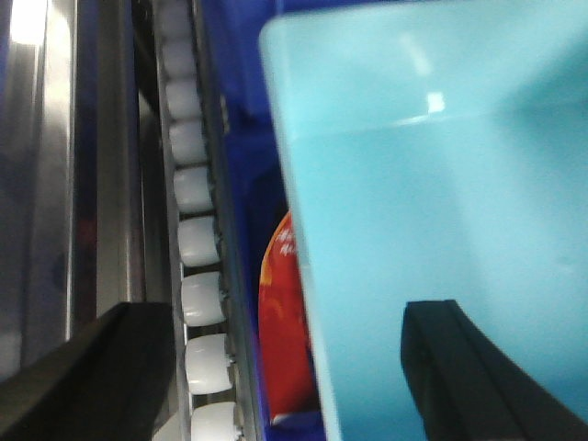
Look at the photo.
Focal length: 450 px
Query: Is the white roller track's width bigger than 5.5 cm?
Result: nope
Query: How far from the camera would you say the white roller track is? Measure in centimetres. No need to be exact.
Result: 29 cm
